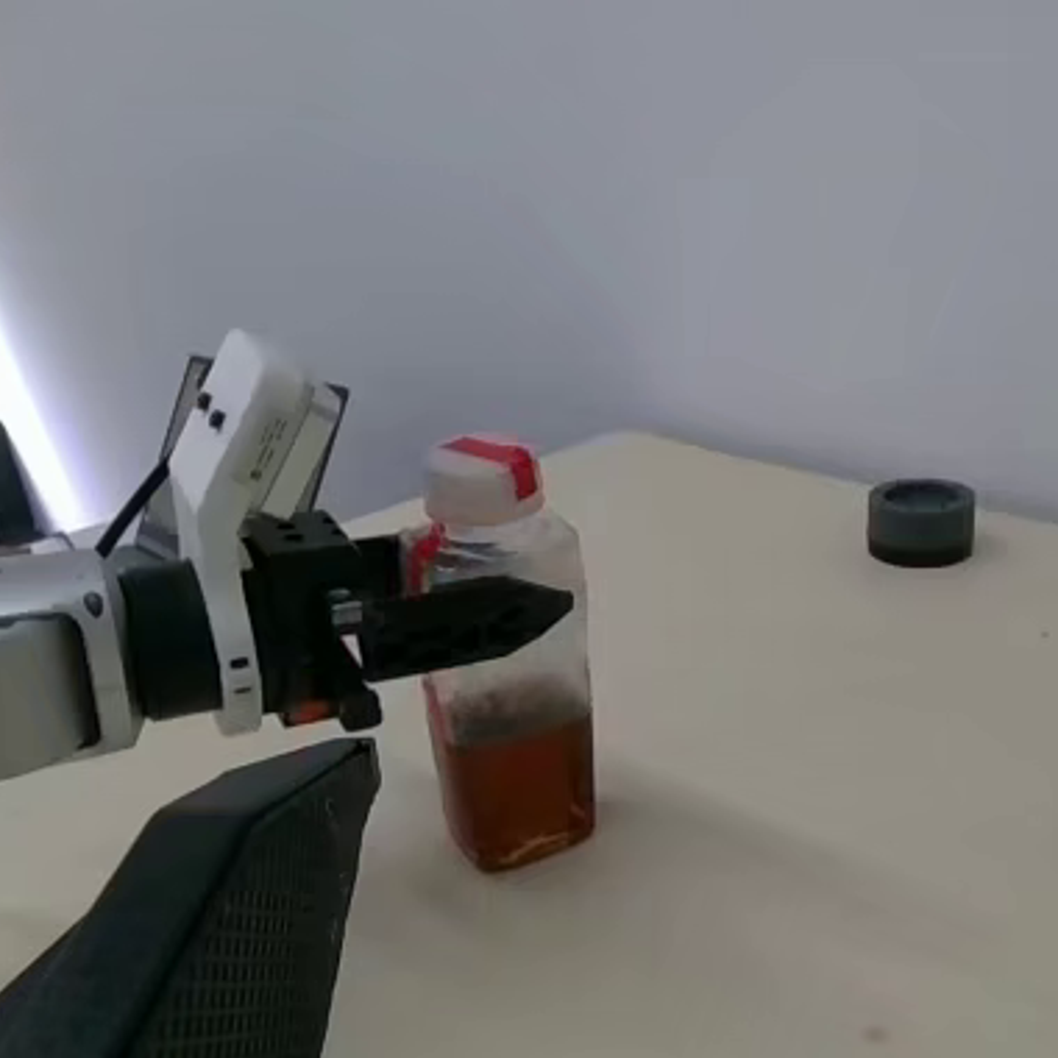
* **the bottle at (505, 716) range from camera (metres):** 0.370
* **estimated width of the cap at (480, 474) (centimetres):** 3.5
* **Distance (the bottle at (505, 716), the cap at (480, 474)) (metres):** 0.083
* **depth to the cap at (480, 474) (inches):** 13.3
